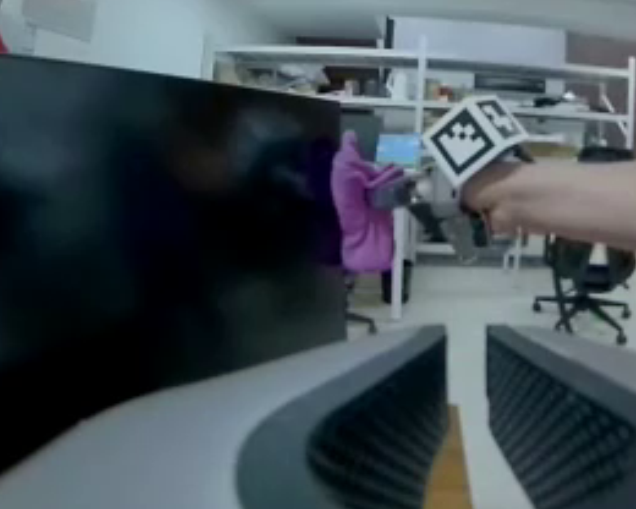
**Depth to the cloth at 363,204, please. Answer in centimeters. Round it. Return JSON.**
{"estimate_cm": 43}

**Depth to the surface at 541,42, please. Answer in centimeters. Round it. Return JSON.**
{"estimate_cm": 327}

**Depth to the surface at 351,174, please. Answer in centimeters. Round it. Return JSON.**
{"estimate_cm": 42}

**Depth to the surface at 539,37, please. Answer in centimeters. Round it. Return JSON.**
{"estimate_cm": 325}

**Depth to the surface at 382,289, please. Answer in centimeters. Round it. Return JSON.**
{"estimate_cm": 233}

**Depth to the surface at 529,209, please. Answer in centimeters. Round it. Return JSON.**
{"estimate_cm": 32}

